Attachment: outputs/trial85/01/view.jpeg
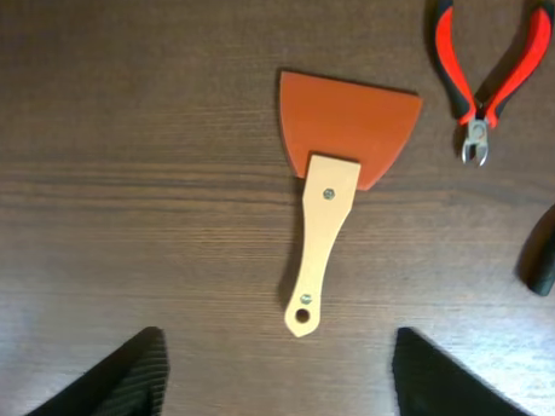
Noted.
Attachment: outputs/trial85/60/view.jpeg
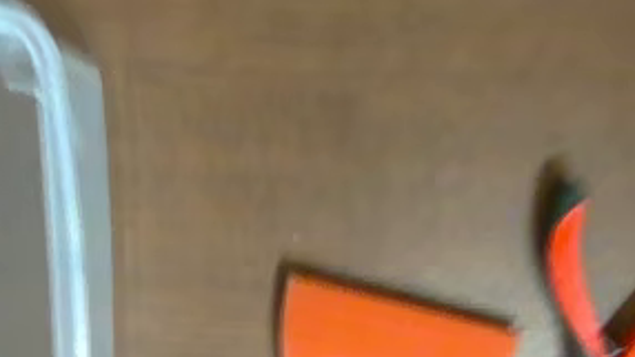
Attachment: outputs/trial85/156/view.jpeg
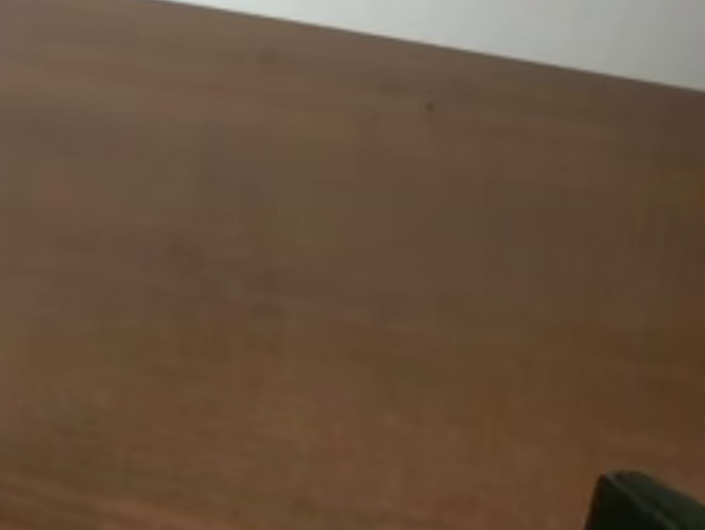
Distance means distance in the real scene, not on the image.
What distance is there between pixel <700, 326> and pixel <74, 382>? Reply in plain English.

Somewhere around 10.7 in.

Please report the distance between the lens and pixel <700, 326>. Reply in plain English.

It's roughly 17.9 in from the lens.

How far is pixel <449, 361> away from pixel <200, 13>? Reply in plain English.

Around 12.3 in, point to point.

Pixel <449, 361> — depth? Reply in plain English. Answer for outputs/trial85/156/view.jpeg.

15.4 in, roughly.

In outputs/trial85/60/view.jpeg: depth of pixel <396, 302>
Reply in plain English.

Pixel <396, 302> sits about 11.5 in away.

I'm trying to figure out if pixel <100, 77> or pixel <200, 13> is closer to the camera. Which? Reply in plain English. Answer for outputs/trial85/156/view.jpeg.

That would be pixel <100, 77>.

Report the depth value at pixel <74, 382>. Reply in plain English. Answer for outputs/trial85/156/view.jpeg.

I'd say 12.9 in.

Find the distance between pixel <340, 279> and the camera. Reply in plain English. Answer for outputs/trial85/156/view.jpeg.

Around 16.3 in.

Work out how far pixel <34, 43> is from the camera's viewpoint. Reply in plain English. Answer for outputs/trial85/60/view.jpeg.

About 10.9 in.

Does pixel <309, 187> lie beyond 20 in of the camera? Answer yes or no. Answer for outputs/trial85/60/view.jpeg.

no

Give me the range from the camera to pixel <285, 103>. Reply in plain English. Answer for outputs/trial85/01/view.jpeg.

10.8 in from the camera.

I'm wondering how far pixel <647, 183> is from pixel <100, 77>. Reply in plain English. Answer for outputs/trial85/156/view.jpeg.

11.7 in or so.

